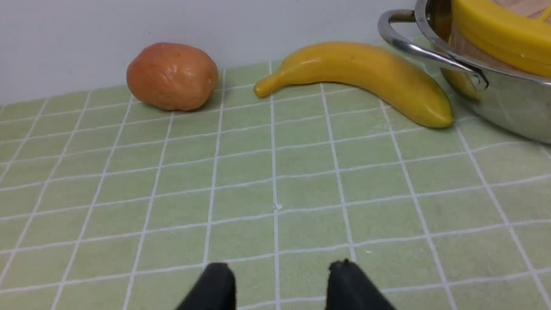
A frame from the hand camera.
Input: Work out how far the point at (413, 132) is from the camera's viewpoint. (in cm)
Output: about 43.5 cm
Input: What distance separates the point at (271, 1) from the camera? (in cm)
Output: about 54.4 cm
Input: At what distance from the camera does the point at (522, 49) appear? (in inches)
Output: about 14.2 in
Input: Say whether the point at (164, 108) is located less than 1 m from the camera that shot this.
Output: yes
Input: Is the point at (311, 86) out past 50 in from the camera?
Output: no
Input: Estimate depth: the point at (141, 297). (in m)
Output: about 0.338 m
